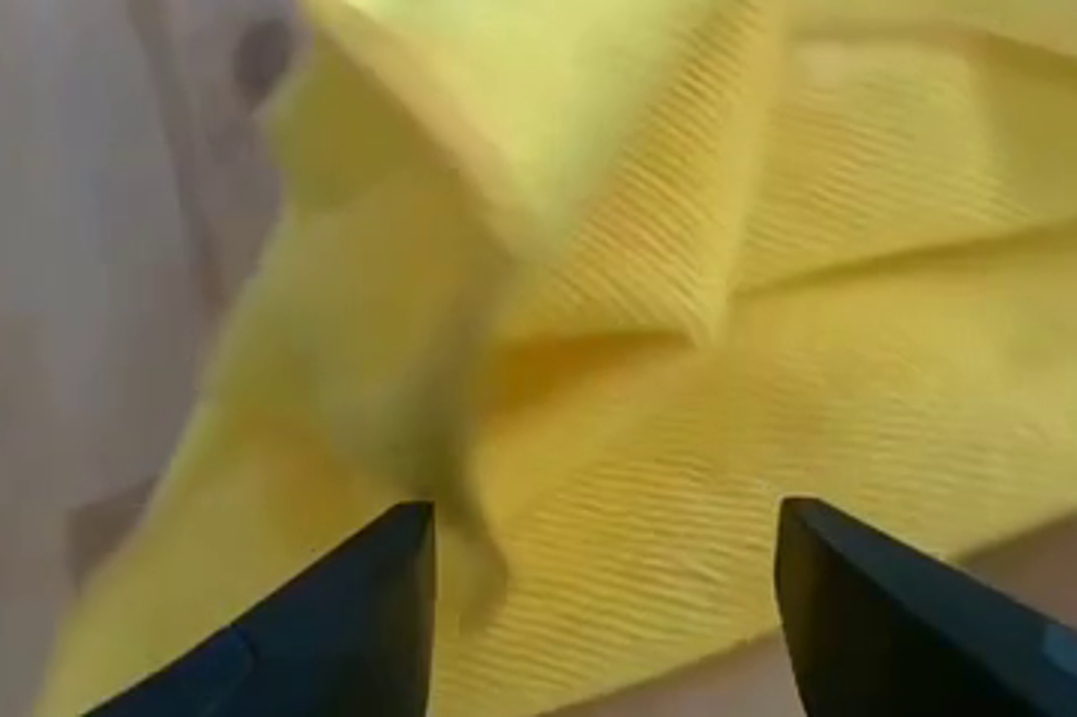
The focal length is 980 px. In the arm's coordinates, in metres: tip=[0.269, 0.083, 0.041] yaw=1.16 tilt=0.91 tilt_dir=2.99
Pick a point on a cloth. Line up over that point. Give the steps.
Cloth: pixel (751, 346)
Going straight down, the gripper lands at: (683, 642)
Gap right in the picture ≈ 0.016 m
Gap up in the picture ≈ 0.046 m
Picture right, in the arm's axes = (cos(yaw), sin(yaw)) = (cos(1.16), sin(1.16)) = (0.399, 0.917)
Picture up, in the arm's axes = (-sin(yaw), cos(yaw)) = (-0.917, 0.399)
Move = gap right * picture right + gap up * picture up = 0.016 * (0.399, 0.917) + 0.046 * (-0.917, 0.399) = (-0.036, 0.033) m
New position = tip + move = (0.269, 0.083) + (-0.036, 0.033) = (0.233, 0.116) m
Length of the move = sqrt((-0.036)^2 + 0.033^2) = 0.049 m
Lined up before moving (within 0.02 m)? 0.049 >= 0.02, so no
